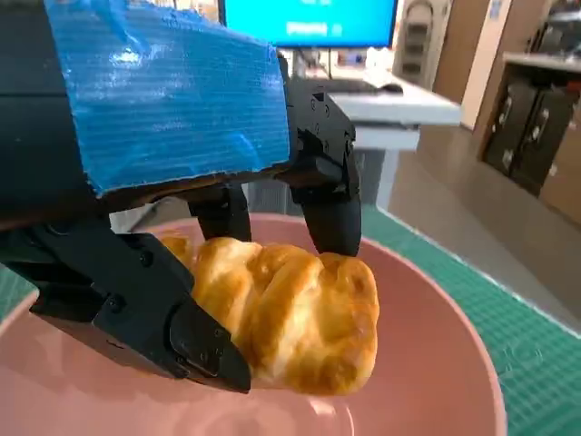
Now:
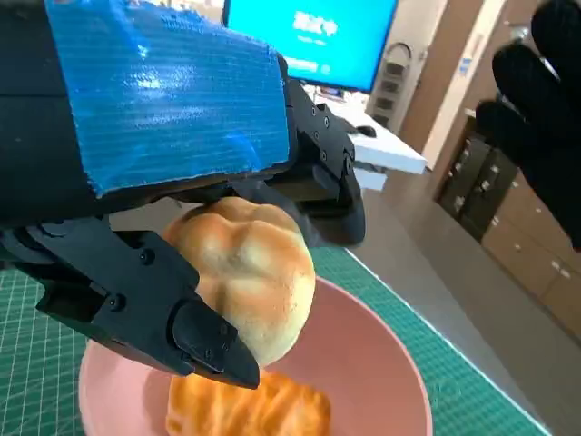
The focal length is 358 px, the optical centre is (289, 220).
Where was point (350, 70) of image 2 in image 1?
[365, 27]
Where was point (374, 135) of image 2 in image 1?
[401, 92]
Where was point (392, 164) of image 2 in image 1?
[426, 119]
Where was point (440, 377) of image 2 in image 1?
[512, 339]
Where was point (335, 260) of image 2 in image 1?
[367, 221]
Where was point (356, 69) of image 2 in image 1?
[371, 26]
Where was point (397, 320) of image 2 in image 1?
[447, 277]
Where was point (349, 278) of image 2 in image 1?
[384, 238]
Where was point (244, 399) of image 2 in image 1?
hidden
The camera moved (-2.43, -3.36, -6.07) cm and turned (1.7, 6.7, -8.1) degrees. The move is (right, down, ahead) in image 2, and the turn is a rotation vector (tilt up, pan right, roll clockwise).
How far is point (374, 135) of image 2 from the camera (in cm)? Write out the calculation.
Same point in image 1: (401, 92)
Lens distortion: small
With the camera's turn undone = (401, 92) rotated by (-1.7, -6.7, 8.1) degrees = (371, 121)
Shift in y = 121 - 135 = -14 px
Pixels from centre = 121 - 220 = -99 px
Depth = (focal length * move down - pixels from centre * move ahead) / shift = (358 * (-3.36) - (-99) * (-6.07)) / (-14) = (-1202.88 - 600.93) / (-14) = -1803.81 / (-14) = 128.8 cm
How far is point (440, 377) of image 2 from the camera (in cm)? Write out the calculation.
Same point in image 1: (512, 339)
Lens distortion: small
With the camera's turn undone = (512, 339) rotated by (-1.7, -6.7, 8.1) degrees = (442, 369)
Shift in y = 369 - 377 = -8 px, too small to triangulate
Depth by eye ~ 35.6 cm
